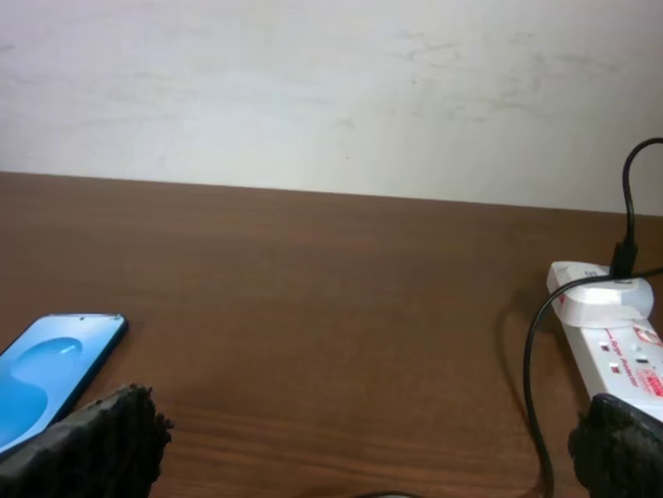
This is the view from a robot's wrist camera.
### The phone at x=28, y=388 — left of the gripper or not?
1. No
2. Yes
2.

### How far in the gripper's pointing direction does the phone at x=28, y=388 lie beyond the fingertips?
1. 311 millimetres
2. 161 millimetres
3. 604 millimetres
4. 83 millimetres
2.

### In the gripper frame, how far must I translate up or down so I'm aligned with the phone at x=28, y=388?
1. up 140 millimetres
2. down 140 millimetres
2.

